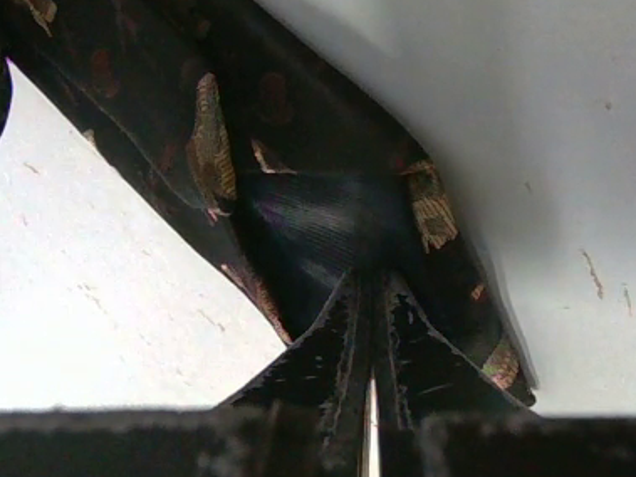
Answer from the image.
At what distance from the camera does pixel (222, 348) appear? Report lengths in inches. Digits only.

8.8

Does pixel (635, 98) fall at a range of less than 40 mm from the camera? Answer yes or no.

No

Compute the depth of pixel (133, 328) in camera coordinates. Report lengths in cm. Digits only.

26.0

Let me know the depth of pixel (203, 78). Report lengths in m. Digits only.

0.128

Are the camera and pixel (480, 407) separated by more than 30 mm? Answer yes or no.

Yes

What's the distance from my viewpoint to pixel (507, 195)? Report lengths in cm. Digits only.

11.7

